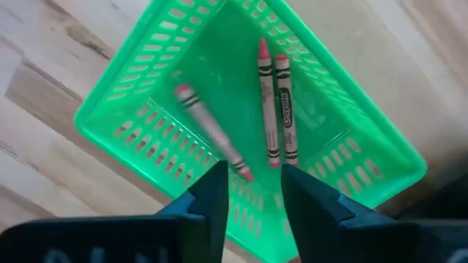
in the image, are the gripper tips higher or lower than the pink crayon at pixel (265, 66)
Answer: Lower.
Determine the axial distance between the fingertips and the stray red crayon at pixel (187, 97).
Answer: 0.067 m.
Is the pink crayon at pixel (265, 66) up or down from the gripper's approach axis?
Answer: Up.
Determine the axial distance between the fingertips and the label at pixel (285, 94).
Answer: 0.062 m.
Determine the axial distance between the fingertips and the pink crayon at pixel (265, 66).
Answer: 0.060 m.
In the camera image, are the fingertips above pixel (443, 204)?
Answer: Yes.
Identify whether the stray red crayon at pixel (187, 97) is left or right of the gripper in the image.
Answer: Left.
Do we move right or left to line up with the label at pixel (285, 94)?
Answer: Right.
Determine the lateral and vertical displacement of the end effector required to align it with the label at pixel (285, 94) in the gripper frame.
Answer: 0.020 m to the right, then 0.024 m up.
